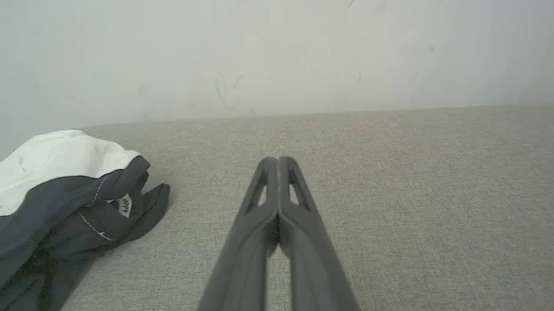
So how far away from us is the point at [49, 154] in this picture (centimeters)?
30.2 cm.
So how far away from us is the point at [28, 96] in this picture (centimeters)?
58.9 cm.
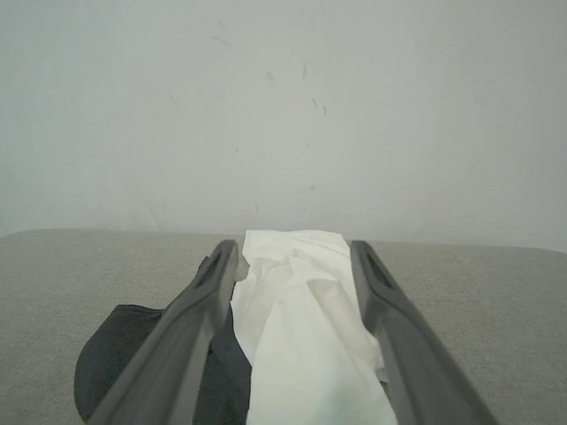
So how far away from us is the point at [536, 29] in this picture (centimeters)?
40.6 cm.
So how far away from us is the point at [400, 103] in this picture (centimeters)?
49.4 cm.
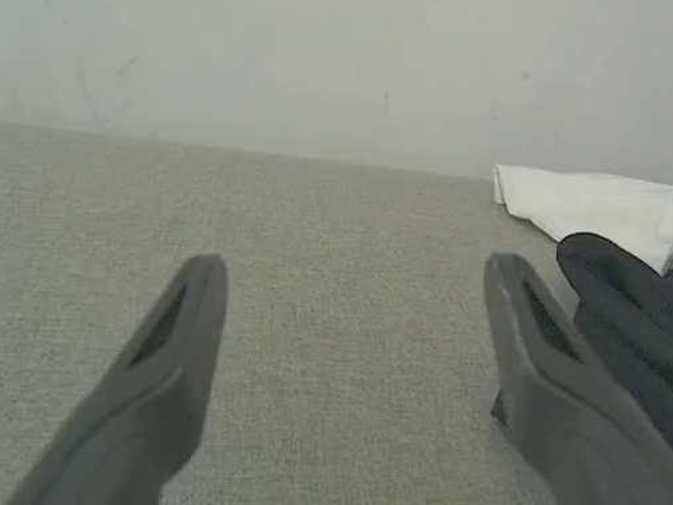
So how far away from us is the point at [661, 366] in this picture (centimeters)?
27.9 cm.
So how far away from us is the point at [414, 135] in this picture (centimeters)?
63.1 cm.
